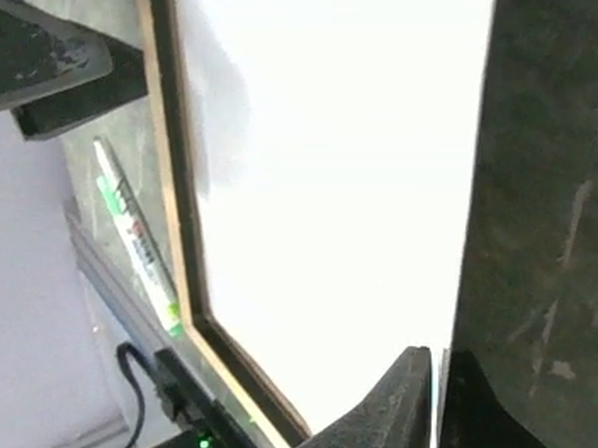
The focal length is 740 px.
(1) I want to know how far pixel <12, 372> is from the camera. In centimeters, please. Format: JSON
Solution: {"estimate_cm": 79.0}
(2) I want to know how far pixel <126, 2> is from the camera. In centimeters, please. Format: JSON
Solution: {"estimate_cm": 42.2}
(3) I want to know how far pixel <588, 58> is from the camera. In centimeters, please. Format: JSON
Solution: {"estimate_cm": 16.5}
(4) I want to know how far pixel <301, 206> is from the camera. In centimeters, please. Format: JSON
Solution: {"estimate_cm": 32.4}
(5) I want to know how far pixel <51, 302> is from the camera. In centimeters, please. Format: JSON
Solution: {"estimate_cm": 77.8}
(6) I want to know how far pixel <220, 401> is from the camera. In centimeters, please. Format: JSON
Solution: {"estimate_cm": 53.9}
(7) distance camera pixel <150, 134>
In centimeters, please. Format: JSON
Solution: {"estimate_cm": 46.2}
